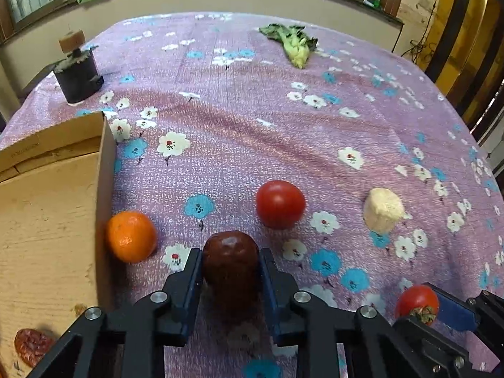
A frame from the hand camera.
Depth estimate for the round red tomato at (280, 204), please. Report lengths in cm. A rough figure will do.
13cm
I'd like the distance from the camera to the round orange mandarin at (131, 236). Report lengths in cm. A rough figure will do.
12cm
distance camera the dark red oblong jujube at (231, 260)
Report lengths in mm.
101mm
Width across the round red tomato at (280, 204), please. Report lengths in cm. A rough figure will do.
3cm
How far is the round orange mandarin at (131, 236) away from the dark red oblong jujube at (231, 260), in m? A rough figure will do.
0.06m
